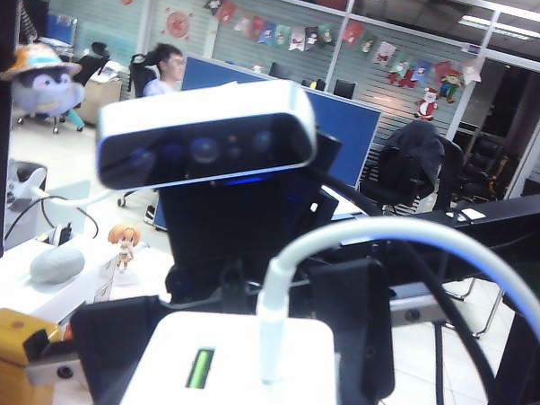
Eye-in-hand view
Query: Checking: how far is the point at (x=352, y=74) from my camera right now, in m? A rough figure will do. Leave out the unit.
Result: 4.4
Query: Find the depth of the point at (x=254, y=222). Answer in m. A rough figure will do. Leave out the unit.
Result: 0.2
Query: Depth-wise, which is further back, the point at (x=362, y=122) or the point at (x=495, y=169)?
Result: point at (x=495, y=169)
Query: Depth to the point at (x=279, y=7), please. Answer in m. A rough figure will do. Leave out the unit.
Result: 4.4
